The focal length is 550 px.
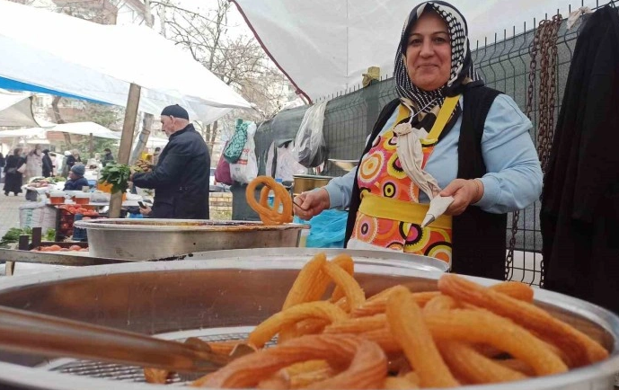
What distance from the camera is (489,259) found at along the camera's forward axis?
179 centimetres

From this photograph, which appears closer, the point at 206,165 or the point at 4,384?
the point at 4,384

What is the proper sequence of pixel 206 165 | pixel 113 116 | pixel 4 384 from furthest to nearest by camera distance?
pixel 113 116 > pixel 206 165 > pixel 4 384

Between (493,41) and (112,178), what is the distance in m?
2.99

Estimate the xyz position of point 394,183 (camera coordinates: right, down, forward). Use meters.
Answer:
(0.28, -0.04, 1.81)

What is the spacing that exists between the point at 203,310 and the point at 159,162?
408 cm

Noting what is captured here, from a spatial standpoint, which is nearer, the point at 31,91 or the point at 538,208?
the point at 538,208

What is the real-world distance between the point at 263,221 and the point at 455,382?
4.77 ft

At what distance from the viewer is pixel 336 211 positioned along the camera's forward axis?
124 inches

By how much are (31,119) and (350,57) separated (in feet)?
34.1

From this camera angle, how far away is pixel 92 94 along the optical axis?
7.57 metres

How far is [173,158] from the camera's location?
455cm

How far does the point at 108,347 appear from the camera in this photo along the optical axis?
421mm

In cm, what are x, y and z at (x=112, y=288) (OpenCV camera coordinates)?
(-26, 12, 73)

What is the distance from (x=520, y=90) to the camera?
11.0 ft

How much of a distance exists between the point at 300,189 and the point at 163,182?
1.62m

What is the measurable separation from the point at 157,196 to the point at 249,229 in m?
3.46

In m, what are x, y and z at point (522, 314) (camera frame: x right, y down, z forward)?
(0.19, 0.11, 0.50)

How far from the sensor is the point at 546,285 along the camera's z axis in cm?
240

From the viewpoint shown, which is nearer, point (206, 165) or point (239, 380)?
point (239, 380)

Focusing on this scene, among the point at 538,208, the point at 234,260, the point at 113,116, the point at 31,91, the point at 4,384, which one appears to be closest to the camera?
the point at 4,384

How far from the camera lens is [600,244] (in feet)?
7.30

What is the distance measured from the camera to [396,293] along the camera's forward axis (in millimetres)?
465
